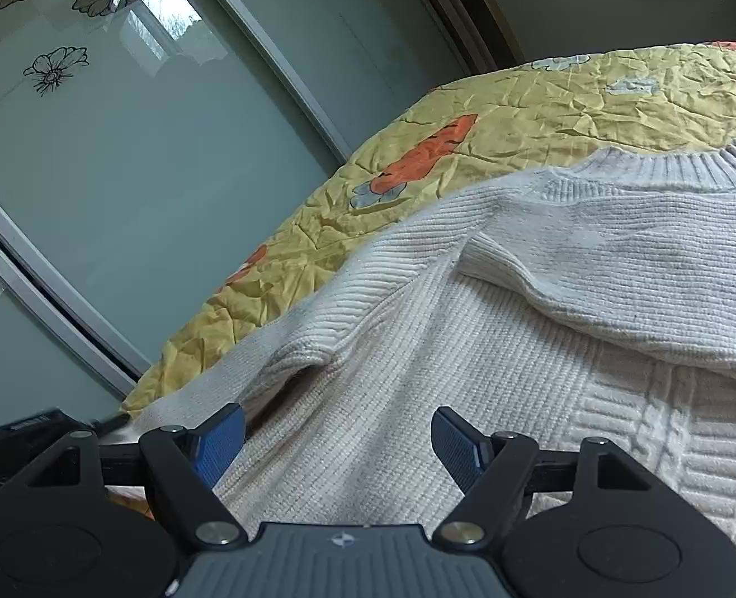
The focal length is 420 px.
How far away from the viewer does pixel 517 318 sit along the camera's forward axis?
0.231 metres

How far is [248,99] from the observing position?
864 millimetres

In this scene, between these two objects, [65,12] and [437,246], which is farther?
[65,12]

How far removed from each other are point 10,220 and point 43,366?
0.282 meters

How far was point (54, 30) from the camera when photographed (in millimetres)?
528

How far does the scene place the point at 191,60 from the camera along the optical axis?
75.3 cm

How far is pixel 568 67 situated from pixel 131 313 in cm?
88.5

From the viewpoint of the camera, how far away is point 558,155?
0.344 metres

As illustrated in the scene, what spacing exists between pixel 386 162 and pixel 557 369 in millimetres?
423

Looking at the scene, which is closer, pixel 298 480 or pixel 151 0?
pixel 298 480

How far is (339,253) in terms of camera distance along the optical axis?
0.413m

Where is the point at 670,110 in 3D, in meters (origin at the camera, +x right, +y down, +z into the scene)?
(0.303, -0.188, 0.300)

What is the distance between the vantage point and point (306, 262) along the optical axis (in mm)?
434

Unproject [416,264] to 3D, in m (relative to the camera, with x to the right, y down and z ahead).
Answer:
(0.035, -0.025, 0.296)

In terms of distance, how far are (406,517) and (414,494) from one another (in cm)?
1.2

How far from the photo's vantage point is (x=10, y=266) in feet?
1.728

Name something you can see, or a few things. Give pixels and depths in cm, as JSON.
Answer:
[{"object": "yellow bedspread", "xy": [542, 102], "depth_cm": 45.7}, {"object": "cream ribbed knit sweater", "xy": [542, 365], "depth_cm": 19.9}]

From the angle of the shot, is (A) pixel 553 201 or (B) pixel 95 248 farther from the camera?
(B) pixel 95 248
